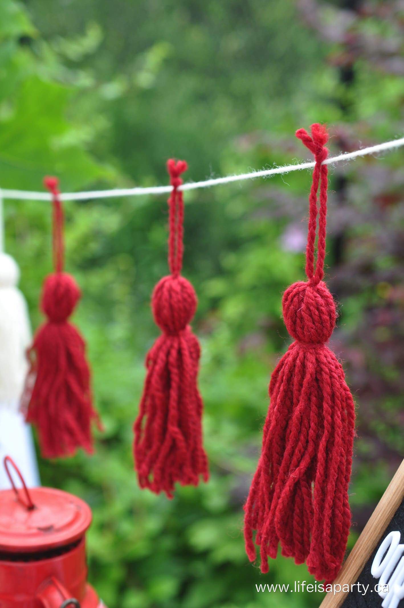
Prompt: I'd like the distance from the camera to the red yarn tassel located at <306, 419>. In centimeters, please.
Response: Depth: 35.4 cm.

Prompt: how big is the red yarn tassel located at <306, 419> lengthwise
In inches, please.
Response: 7.1 in or so.

